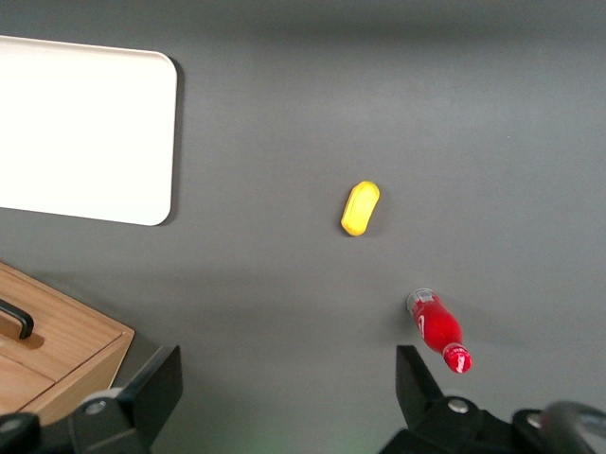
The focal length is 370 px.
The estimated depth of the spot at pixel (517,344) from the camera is 60 cm.
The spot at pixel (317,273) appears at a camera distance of 59 cm.
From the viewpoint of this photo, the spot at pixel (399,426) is 63 cm away.
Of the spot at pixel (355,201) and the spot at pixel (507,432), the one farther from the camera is the spot at pixel (355,201).
